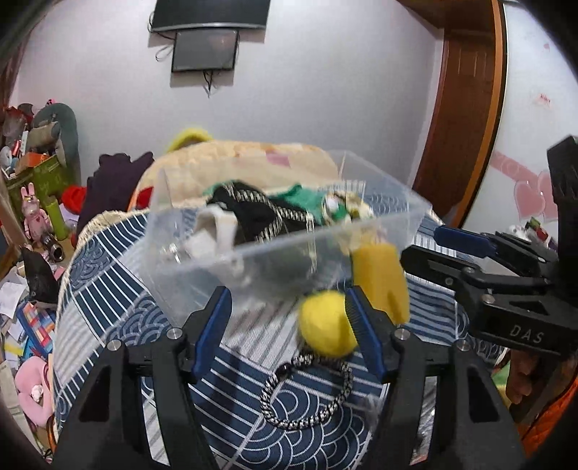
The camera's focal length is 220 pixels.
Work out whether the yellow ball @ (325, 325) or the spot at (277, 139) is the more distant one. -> The spot at (277, 139) lies farther out.
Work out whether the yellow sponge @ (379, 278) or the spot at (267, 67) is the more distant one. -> The spot at (267, 67) lies farther out.
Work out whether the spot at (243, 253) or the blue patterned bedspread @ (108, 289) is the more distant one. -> The blue patterned bedspread @ (108, 289) lies farther out.
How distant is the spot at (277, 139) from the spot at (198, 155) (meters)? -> About 0.974 meters apart.
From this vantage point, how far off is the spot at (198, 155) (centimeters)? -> The spot at (198, 155) sits about 66.2 centimeters away.
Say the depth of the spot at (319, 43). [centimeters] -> About 112.6 centimeters from the camera.
